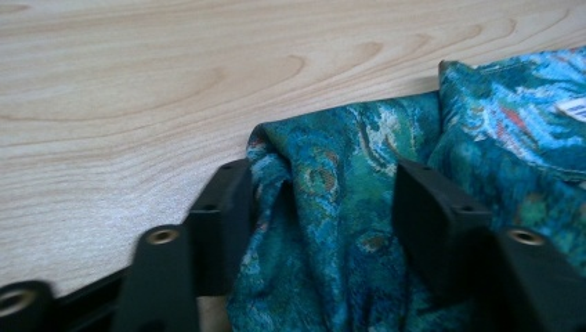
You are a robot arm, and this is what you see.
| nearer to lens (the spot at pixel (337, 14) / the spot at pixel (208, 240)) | the spot at pixel (208, 240) |
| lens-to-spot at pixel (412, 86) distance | 6.3 in |
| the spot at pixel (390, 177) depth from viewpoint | 4.4 in |
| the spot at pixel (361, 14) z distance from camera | 7.2 in |
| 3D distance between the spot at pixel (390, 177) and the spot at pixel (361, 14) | 4.8 in |
